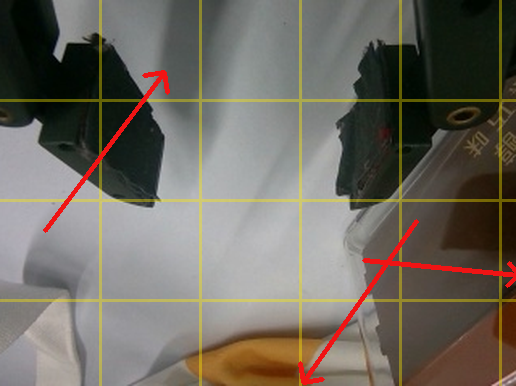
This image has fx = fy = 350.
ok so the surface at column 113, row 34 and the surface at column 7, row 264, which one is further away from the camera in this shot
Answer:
The surface at column 7, row 264
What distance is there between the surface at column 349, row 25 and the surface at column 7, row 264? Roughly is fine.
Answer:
Roughly 7 inches
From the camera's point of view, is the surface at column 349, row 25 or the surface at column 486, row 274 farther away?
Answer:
The surface at column 349, row 25
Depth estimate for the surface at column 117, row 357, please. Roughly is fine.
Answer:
Roughly 8 inches
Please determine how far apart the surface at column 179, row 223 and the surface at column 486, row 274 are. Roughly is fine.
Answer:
Roughly 4 inches
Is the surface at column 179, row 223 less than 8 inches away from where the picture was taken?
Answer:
Yep
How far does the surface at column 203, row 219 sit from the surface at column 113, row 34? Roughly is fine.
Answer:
Roughly 3 inches
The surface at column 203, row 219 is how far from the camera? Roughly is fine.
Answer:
Roughly 5 inches
